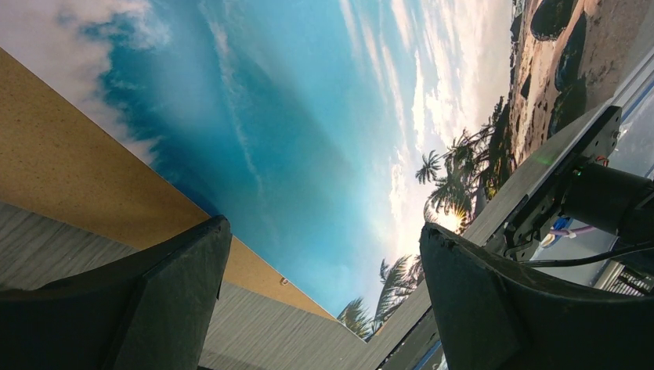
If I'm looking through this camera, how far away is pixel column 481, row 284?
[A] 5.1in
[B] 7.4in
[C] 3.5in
C
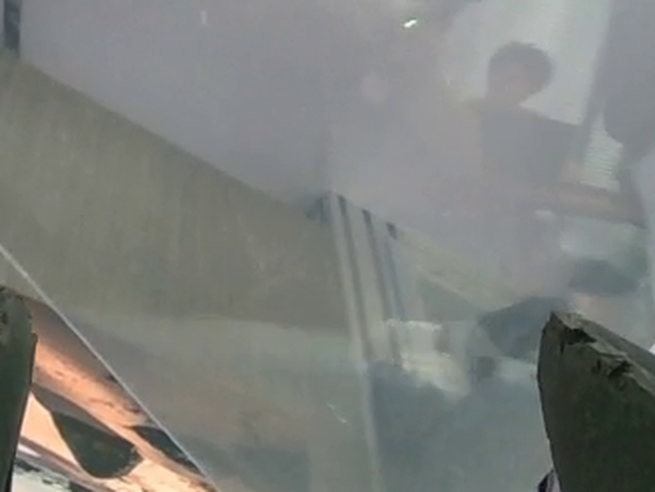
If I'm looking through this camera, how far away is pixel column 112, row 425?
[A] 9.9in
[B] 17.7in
B
